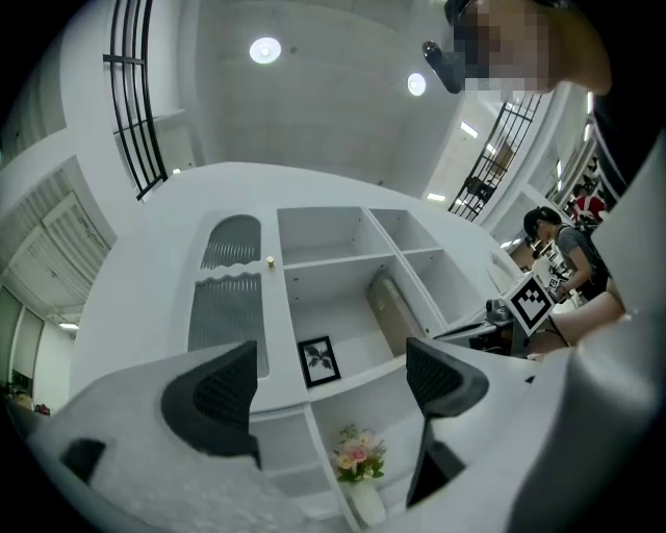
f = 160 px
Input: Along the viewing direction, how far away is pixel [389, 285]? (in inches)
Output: ~21.2 in
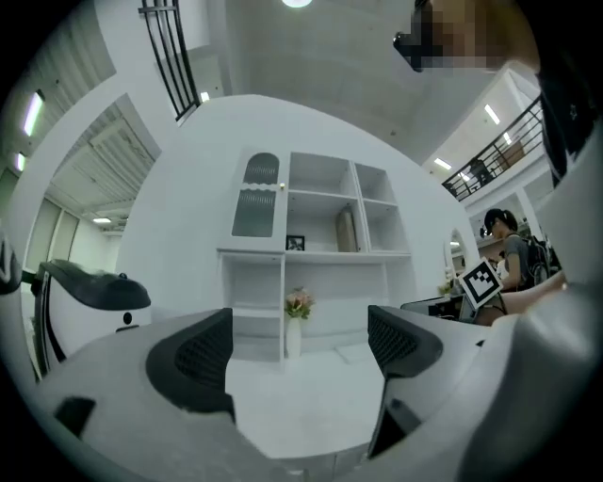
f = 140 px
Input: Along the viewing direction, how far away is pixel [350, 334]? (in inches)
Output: ~28.7 in
